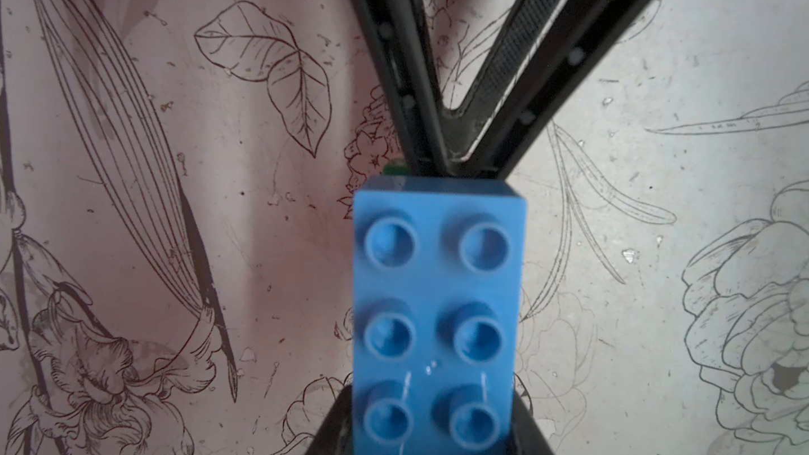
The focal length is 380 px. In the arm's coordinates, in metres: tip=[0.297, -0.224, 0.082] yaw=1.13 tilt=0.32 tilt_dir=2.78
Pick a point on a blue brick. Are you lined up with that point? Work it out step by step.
Blue brick: pixel (438, 349)
Spot straight below the gripper: (431, 409)
Gap right in the picture ≈ 0.001 m
Gap up in the picture ≈ 0.023 m
Picture right, in the arm's axes = (cos(yaw), sin(yaw)) = (cos(1.13), sin(1.13)) = (0.427, 0.904)
Picture up, in the arm's axes = (-sin(yaw), cos(yaw)) = (-0.904, 0.427)
Move = gap right × picture right + gap up × picture up = 0.001 × (0.427, 0.904) + 0.023 × (-0.904, 0.427) = (-0.020, 0.011) m
Goal = tip + move = (0.297, -0.224) + (-0.020, 0.011) = (0.277, -0.213) m
Distance to move = √((-0.020)² + 0.011²) = 0.023 m
Lined up (within 0.02 m)? 0.023 ≥ 0.02, so no
